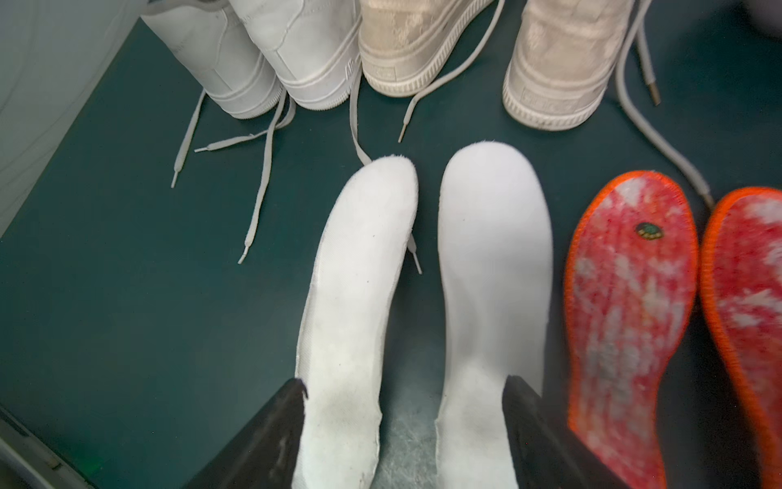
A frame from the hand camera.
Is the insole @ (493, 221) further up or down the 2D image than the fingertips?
The insole @ (493, 221) is further up in the 2D image.
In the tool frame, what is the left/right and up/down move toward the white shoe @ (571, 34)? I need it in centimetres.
Aligning the claw with the white shoe @ (571, 34) in gripper coordinates takes 11.3 cm to the right and 12.1 cm up.
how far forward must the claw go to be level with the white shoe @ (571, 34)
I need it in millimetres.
Measured along the approach axis, the fingertips are short of the white shoe @ (571, 34) by 166 mm.
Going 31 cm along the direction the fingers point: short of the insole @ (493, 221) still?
no
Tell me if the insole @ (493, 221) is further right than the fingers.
yes
